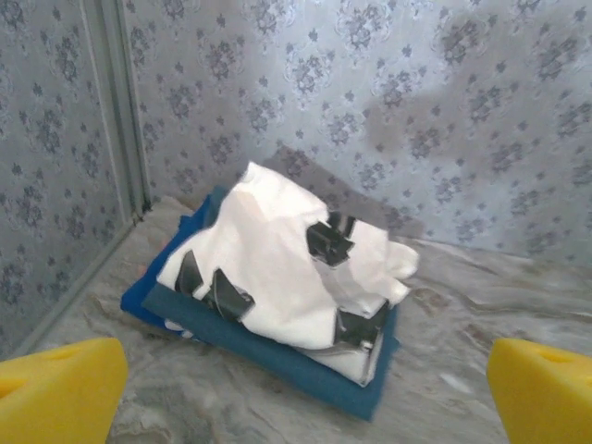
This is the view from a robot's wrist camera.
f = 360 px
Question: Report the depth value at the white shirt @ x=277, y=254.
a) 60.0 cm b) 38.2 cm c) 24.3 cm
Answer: b

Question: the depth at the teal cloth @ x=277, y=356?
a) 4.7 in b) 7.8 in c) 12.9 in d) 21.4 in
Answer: c

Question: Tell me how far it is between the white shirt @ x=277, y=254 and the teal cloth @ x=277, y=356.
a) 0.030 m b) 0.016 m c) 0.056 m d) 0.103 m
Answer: d

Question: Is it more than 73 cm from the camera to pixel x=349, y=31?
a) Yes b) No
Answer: b

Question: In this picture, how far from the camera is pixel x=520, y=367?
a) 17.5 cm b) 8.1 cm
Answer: b

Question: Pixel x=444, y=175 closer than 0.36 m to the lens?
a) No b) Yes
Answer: a

